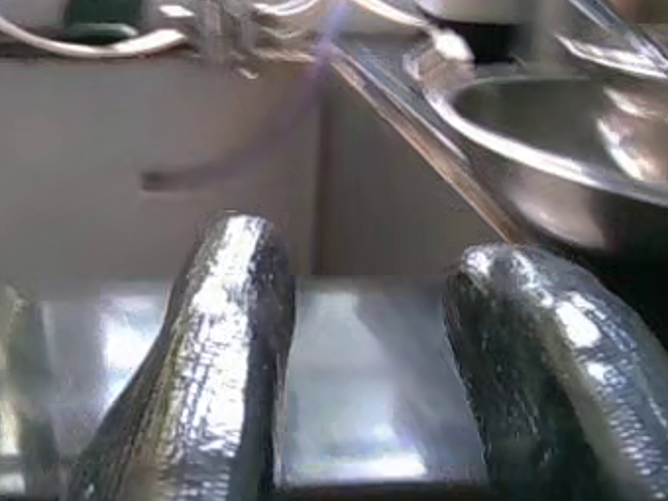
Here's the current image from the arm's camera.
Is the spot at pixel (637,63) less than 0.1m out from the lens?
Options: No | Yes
No

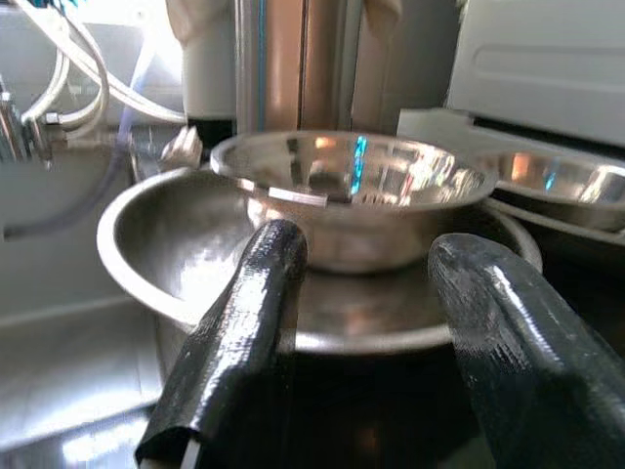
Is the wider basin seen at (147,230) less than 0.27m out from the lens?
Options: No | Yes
Yes

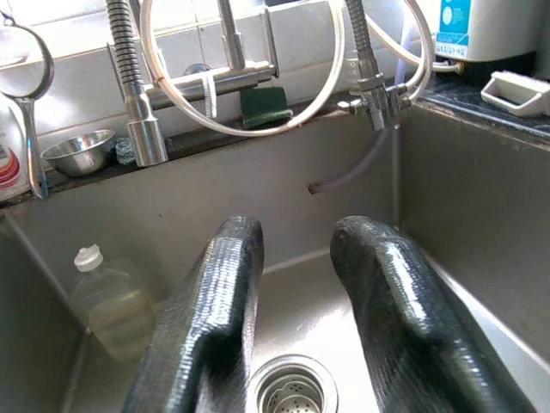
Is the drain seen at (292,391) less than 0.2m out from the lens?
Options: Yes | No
No

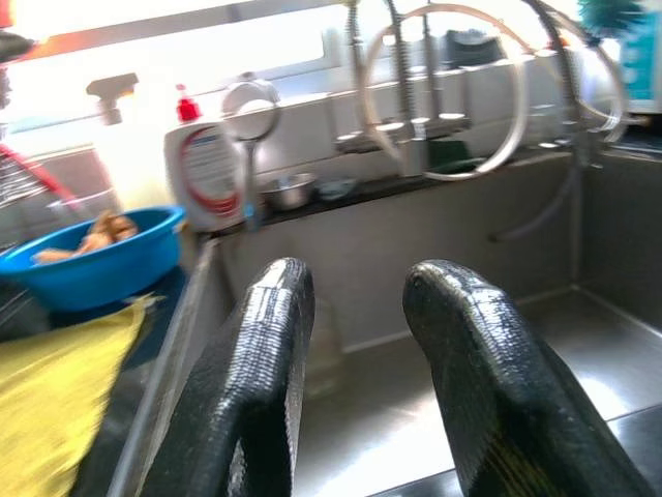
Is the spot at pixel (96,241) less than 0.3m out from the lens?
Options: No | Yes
No

